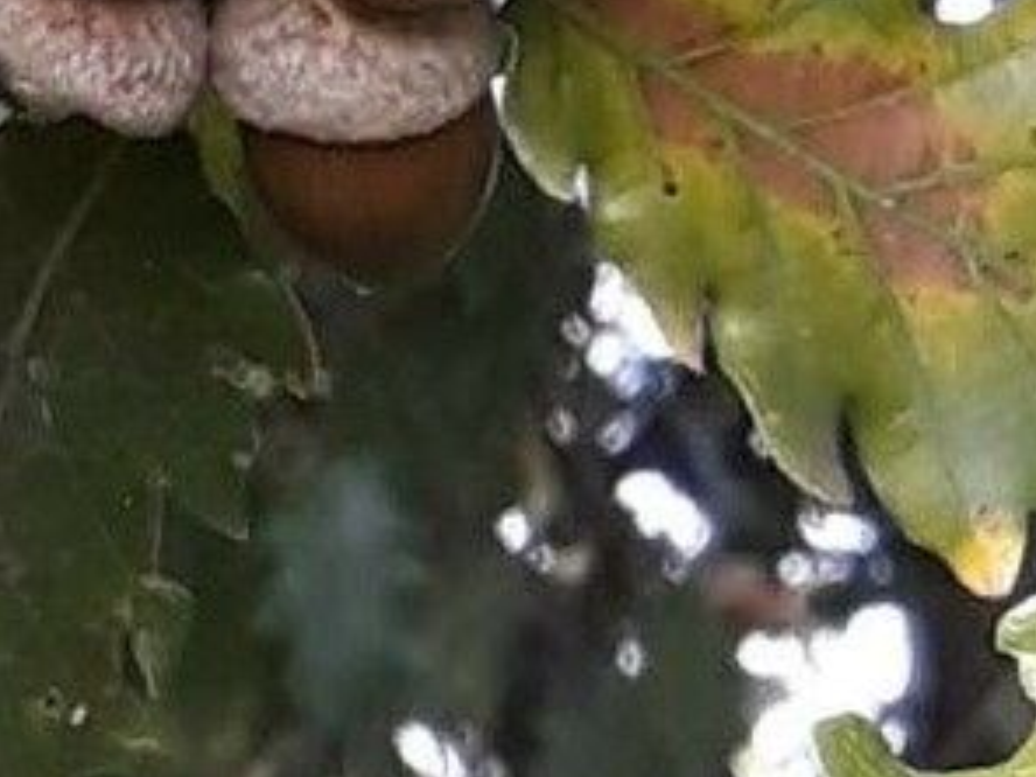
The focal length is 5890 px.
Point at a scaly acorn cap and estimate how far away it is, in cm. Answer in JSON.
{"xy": [341, 57], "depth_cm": 31.4}
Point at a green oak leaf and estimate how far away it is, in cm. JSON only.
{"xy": [897, 211], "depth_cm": 33.5}
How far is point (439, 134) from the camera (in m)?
0.32
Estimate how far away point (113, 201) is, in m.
0.34
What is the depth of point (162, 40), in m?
0.32
